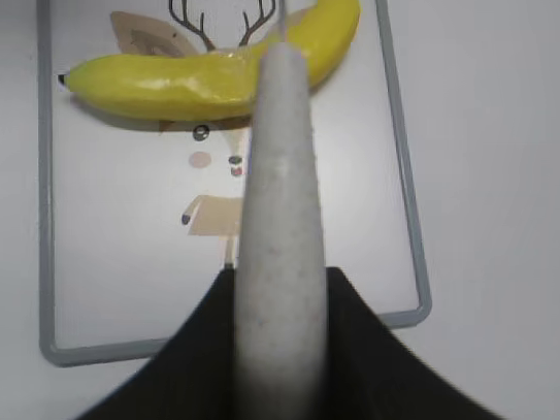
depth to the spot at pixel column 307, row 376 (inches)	3
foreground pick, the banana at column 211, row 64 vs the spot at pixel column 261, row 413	spot at pixel column 261, row 413
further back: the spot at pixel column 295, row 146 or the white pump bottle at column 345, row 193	No white pump bottle in this image
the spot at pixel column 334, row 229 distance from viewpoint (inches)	12
